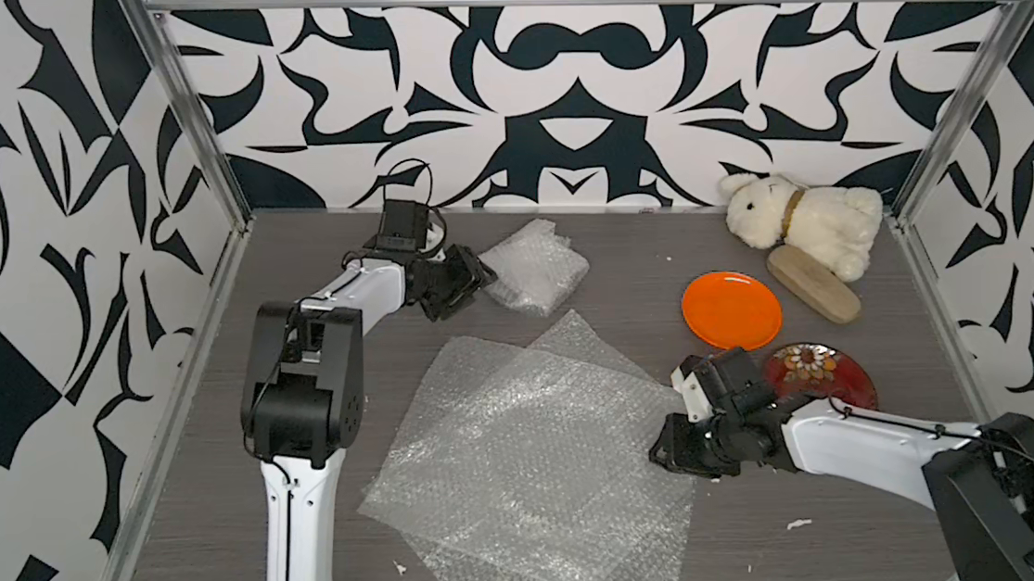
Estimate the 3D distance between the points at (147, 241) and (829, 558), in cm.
101.6
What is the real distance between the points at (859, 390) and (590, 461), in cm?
40.0
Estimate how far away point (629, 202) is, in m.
1.27
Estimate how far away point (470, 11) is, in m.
0.99
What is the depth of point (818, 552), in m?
0.87
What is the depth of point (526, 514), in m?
0.88
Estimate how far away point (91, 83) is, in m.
0.88
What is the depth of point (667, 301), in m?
1.09
